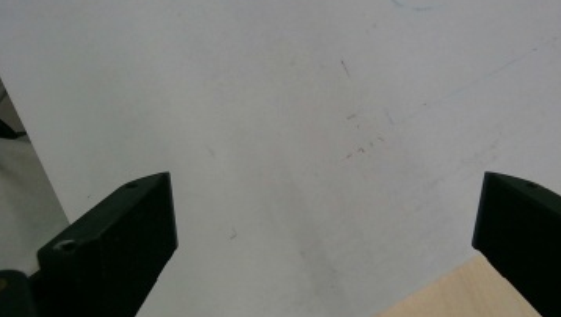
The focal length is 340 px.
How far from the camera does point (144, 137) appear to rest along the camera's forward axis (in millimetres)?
261

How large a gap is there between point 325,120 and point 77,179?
0.625 feet

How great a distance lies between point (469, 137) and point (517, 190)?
0.218 m

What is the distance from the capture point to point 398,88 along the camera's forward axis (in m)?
0.274

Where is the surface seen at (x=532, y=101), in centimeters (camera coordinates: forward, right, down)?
(27.9, 21.3, -4.9)

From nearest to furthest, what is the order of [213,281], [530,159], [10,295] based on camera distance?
[10,295], [213,281], [530,159]

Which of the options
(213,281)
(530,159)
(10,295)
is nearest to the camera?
(10,295)

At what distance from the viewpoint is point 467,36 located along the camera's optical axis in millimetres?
283

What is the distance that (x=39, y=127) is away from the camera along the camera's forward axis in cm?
25.8

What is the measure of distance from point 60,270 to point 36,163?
14.99 inches

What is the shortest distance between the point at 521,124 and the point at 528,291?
0.825 ft

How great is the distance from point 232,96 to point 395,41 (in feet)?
0.462

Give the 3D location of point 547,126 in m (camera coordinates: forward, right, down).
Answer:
(0.277, 0.226, -0.027)

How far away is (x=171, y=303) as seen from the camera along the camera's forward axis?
0.811 ft

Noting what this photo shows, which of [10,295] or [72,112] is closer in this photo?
[10,295]

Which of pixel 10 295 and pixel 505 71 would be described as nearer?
pixel 10 295

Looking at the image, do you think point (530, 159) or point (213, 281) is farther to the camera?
point (530, 159)

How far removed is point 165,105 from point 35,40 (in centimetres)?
10.9

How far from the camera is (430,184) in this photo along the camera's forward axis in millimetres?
267

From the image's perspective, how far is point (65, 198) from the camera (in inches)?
9.96

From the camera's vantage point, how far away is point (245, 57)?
0.271m

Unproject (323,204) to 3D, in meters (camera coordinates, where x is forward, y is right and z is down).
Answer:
(0.261, 0.033, 0.036)

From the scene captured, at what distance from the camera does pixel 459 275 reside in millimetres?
270
